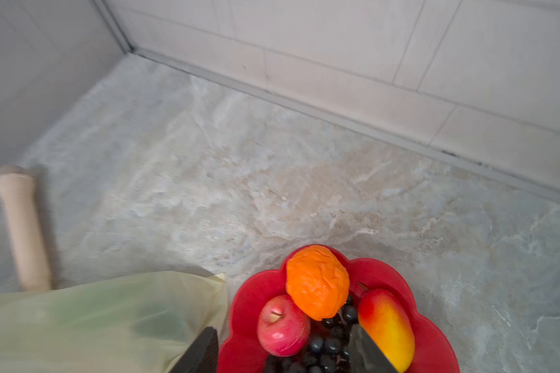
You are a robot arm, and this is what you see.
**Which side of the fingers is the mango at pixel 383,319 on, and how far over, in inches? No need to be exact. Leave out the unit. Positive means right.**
4

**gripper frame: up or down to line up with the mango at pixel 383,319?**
down

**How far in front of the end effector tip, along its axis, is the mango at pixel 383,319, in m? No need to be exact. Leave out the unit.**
0.11

